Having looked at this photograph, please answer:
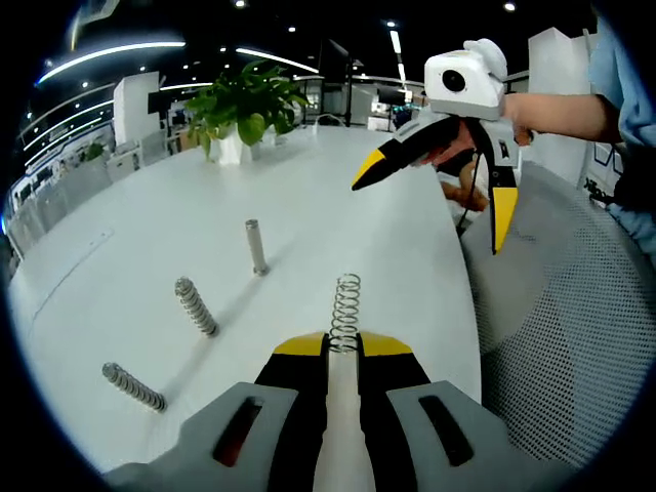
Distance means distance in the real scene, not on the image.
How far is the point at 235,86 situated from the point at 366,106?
223.20 inches

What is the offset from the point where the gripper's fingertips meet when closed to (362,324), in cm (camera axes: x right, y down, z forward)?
(1.8, 1.3, 5.4)

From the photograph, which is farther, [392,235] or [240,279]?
[392,235]

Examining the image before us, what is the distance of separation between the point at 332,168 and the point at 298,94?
247mm

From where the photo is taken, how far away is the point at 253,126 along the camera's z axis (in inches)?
18.44

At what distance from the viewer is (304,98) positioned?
0.522m

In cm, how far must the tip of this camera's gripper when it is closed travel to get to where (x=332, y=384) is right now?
4.3

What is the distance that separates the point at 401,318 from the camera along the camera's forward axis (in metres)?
0.175

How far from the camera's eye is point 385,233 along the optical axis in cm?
29.0

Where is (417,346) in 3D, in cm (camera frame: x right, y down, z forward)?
(6.5, 8.7, 15.0)

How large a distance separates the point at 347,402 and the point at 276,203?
0.308 m

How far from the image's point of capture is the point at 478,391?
4.27 inches

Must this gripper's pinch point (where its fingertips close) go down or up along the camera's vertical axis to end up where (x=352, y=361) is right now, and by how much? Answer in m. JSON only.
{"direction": "down", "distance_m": 0.031}

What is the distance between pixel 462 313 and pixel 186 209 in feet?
1.454

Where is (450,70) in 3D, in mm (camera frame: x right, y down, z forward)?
(97, -143, 124)

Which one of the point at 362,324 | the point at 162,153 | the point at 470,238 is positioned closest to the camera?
the point at 362,324

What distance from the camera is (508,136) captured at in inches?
5.22

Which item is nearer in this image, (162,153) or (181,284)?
(181,284)

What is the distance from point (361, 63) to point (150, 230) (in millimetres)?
6212

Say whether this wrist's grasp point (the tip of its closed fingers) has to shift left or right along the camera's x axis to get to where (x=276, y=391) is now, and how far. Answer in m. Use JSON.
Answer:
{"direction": "left", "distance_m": 0.023}

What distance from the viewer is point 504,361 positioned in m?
0.131

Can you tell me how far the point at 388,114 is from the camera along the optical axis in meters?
4.542

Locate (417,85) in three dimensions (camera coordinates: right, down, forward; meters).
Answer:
(2.183, -4.126, 4.490)

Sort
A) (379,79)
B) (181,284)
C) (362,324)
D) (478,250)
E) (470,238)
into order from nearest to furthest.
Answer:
1. (181,284)
2. (362,324)
3. (478,250)
4. (470,238)
5. (379,79)

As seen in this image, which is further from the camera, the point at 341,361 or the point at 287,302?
the point at 287,302

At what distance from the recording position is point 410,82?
4.477m

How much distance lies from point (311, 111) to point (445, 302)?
19.866 feet
